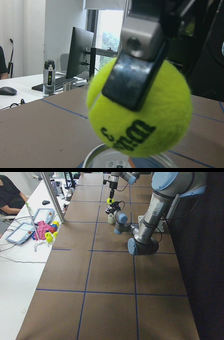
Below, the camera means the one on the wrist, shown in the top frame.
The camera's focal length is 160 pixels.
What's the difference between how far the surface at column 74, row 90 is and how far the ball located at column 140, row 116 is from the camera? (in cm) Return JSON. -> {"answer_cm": 85.0}
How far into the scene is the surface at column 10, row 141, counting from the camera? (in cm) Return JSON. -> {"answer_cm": 44.8}
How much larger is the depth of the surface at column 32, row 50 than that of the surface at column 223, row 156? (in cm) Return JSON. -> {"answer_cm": 173.8}
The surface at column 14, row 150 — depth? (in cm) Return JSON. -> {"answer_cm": 41.5}
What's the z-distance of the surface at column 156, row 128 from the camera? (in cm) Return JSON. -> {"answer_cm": 8.6}
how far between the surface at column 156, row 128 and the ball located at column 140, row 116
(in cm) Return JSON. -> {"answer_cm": 1.2}
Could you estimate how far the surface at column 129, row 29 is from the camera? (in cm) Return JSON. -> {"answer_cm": 7.3}
